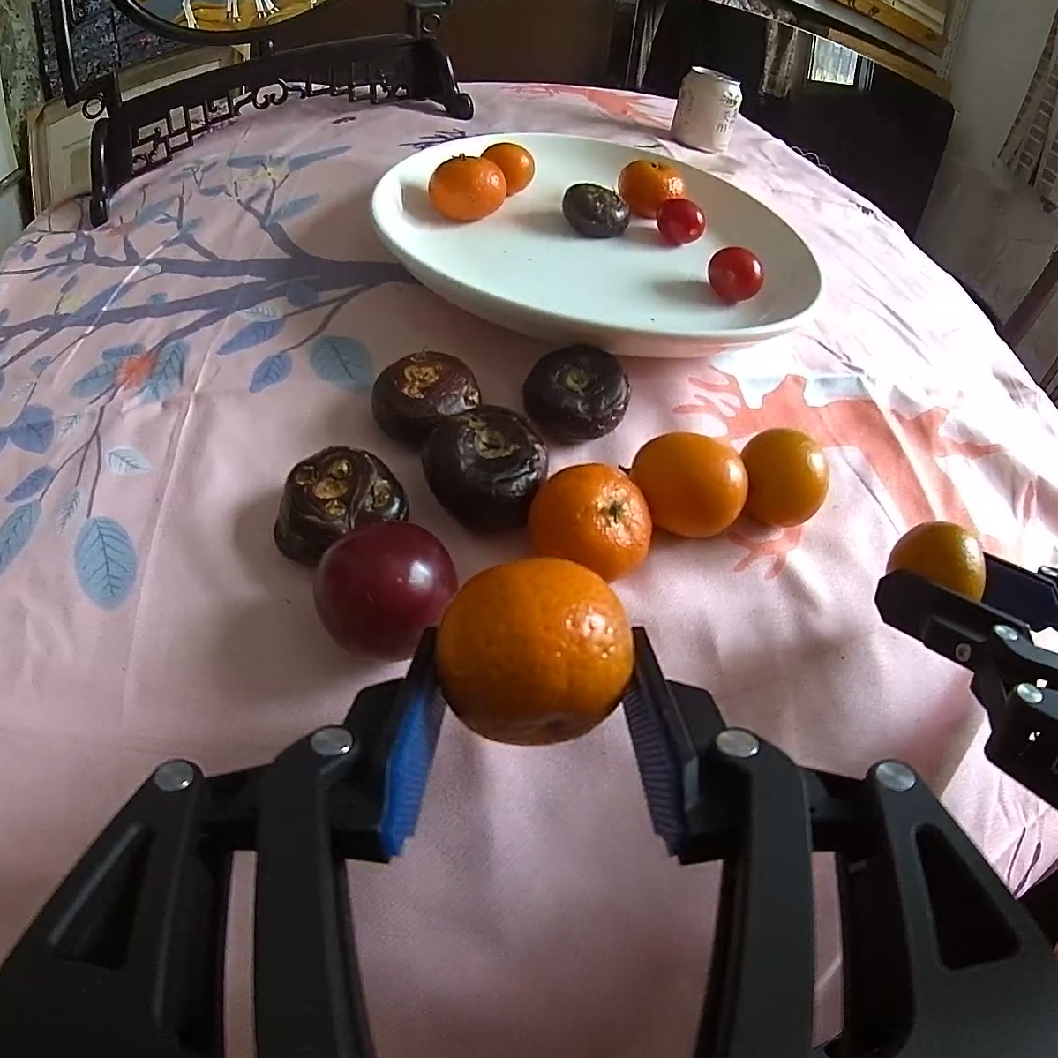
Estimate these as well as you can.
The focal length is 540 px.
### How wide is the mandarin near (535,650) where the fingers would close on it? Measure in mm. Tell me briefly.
Edge to edge, the mandarin near (535,650) spans 38 mm.

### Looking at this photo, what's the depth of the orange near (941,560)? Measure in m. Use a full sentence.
The distance between the lens and the orange near (941,560) is 0.131 m.

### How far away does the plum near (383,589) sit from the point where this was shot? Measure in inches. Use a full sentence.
In this image, the depth of the plum near (383,589) is roughly 5.1 in.

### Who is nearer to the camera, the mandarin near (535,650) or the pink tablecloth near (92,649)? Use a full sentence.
Looking at the mandarin near (535,650) and the pink tablecloth near (92,649), what sits nearer the lens is the mandarin.

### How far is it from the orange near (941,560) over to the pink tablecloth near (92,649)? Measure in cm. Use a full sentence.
The distance of the orange near (941,560) from the pink tablecloth near (92,649) is about 27.5 cm.

